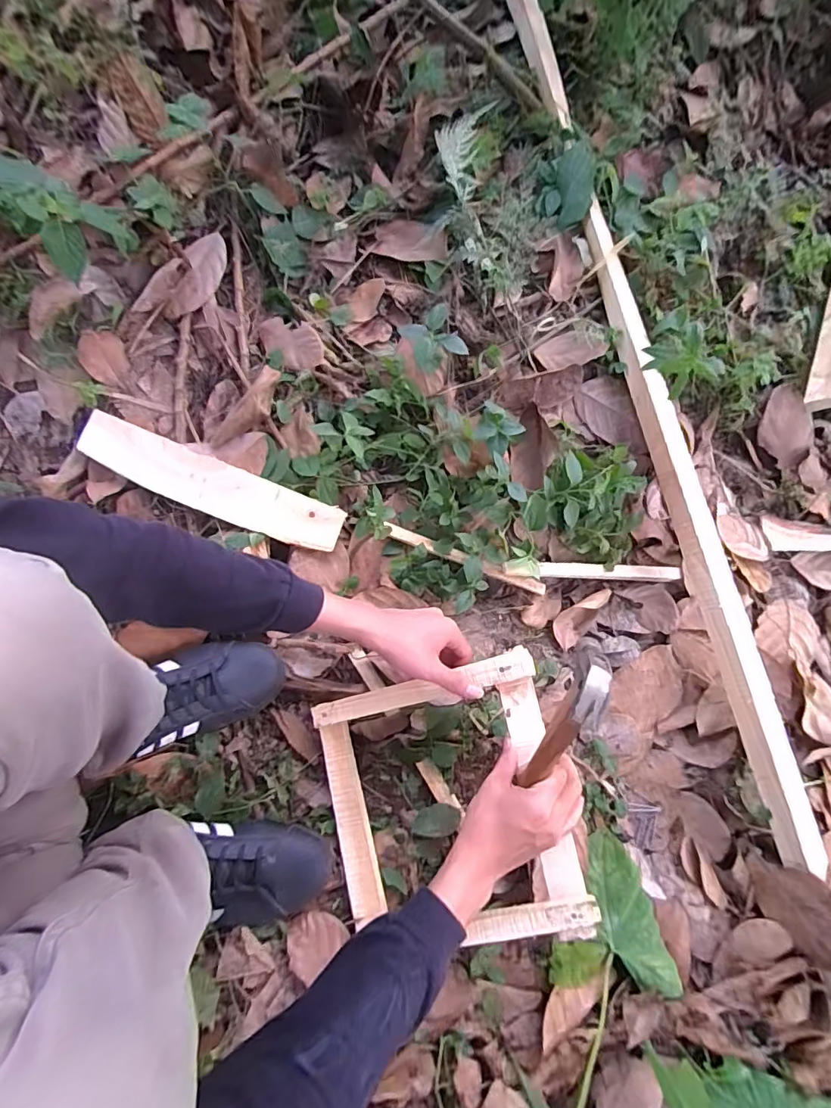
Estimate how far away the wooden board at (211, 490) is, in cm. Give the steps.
Opposite edges: (80, 432), (338, 538)
Real size ≈ 36.3 cm
Apparent size = √((338 − 80)² + (538 − 432)²) = 279 px
Focal length ≈ 500 px
Distance = focal length × real size / apparent size = 500 × 36.3 / 279 = 65.1 cm
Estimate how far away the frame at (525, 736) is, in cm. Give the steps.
Opposite edges: (411, 681), (480, 946)
Real size ≈ 29.7 cm
Apparent size = √((480 − 411)² + (946 − 681)²) = 274 px
Distance = focal length × real size / apparent size = 500 × 29.7 / 274 = 54.2 cm
